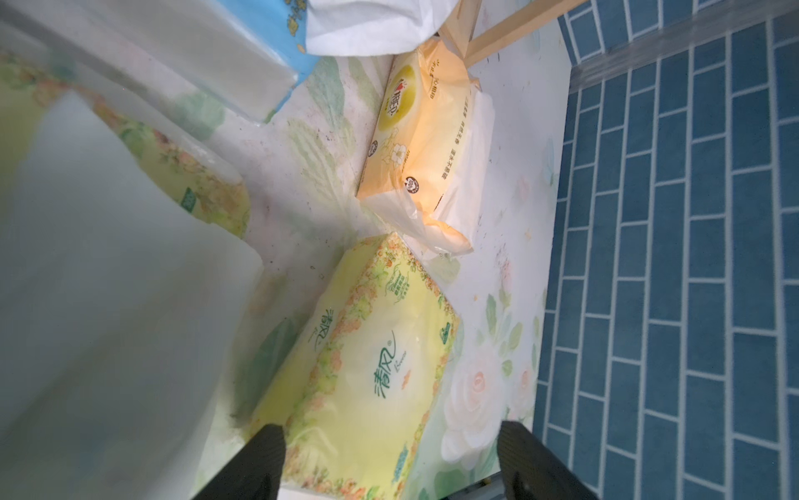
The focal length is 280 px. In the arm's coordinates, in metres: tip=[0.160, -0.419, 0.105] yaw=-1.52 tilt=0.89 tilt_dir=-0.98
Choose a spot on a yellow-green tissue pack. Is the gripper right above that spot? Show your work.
Yellow-green tissue pack: at (351, 394)
Where the gripper would land: (316, 382)
Gap right in the image ~ 0.017 m
Gap up in the image ~ -0.010 m
Image right, in the arm's axes = (cos(yaw), sin(yaw)) = (cos(-1.52), sin(-1.52)) = (0.051, -0.999)
Image up, in the arm's axes = (-sin(yaw), cos(yaw)) = (0.999, 0.051)
Move = gap right * image right + gap up * image up = 0.017 * (0.051, -0.999) + (-0.010) * (0.999, 0.051) = (-0.009, -0.017) m
Target = tip + move = (0.160, -0.419) + (-0.009, -0.017) = (0.151, -0.436) m
Distance to move = sqrt((-0.009)**2 + (-0.017)**2) = 0.019 m
Lined up (within 0.02 m)? 0.019 < 0.02, so yes
